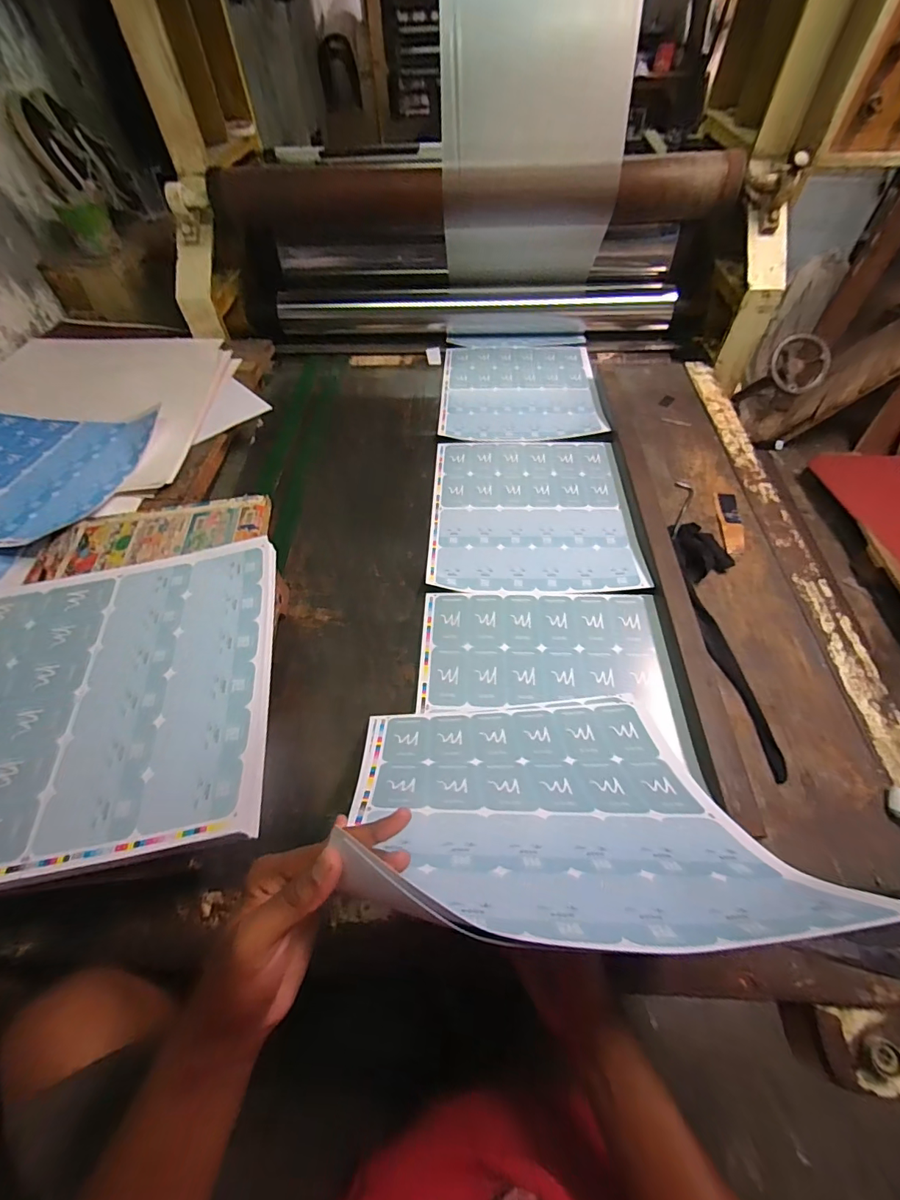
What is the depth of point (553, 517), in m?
0.847
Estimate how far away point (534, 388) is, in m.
1.075
